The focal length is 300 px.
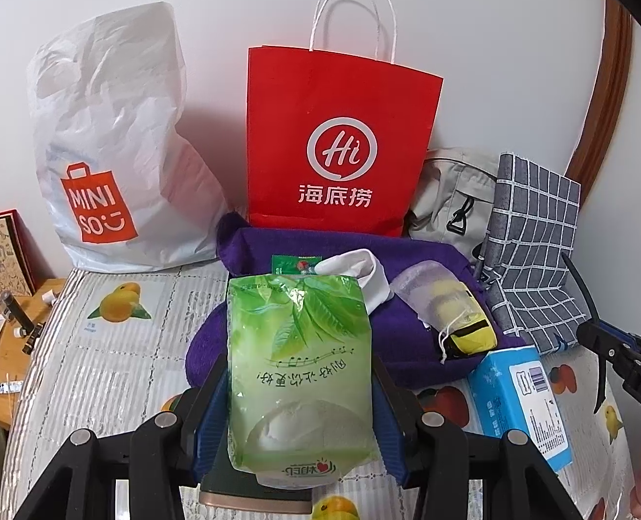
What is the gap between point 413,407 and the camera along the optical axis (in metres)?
0.08

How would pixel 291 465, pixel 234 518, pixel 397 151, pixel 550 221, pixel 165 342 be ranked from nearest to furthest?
1. pixel 291 465
2. pixel 234 518
3. pixel 165 342
4. pixel 397 151
5. pixel 550 221

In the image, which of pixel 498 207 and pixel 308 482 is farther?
pixel 498 207

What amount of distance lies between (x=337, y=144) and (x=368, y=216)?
0.377 feet

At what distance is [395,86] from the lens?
29.8 centimetres

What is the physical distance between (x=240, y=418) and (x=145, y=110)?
0.27 metres

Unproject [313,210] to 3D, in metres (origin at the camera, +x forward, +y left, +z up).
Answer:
(0.399, 0.009, 0.066)

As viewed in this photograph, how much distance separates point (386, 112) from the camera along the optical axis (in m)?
0.32

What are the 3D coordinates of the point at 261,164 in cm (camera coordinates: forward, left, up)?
(34.9, 7.0, 11.8)

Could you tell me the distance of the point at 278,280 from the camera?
0.11m

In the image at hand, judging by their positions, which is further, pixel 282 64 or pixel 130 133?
pixel 282 64

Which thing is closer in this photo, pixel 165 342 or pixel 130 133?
pixel 130 133

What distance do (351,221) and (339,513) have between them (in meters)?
0.35

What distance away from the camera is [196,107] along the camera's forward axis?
38.2cm

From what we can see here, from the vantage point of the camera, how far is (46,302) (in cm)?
45.0

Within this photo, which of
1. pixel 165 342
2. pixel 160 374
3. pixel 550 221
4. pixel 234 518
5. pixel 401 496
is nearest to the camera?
pixel 234 518

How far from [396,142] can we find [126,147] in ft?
0.98

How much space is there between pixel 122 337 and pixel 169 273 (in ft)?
0.36

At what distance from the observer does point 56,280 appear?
51.3 cm

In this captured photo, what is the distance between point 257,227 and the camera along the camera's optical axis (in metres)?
0.40

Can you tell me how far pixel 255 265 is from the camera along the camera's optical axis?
388 mm

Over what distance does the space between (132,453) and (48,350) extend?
34.2cm

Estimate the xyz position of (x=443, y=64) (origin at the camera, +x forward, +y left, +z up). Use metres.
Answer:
(0.380, -0.202, 0.318)
